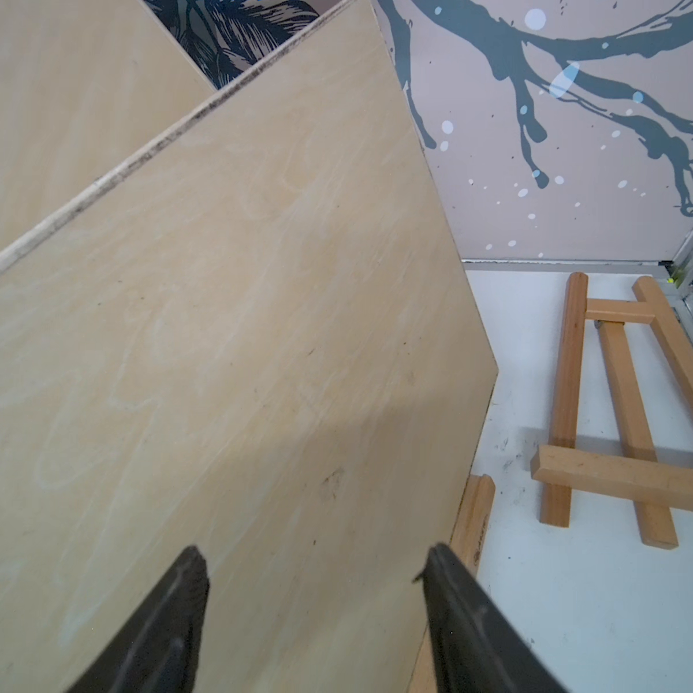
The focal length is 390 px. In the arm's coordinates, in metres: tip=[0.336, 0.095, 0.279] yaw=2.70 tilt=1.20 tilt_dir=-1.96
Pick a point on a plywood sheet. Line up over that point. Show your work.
Plywood sheet: at (220, 376)
Where the gripper would land: (353, 644)
Gap right in the picture ≈ -0.036 m
Gap up in the picture ≈ 0.060 m
Picture right, in the arm's axes = (cos(yaw), sin(yaw)) = (cos(2.70), sin(2.70)) = (-0.904, 0.427)
Picture up, in the arm's axes = (-sin(yaw), cos(yaw)) = (-0.427, -0.904)
Move = gap right × picture right + gap up × picture up = -0.036 × (-0.904, 0.427) + 0.060 × (-0.427, -0.904) = (0.007, -0.070) m
Goal = tip + move = (0.336, 0.095) + (0.007, -0.070) = (0.343, 0.025) m
Length of the move = √(0.007² + (-0.070)²) = 0.070 m
Lined up already (within 0.02 m)? 0.070 ≥ 0.02, so no
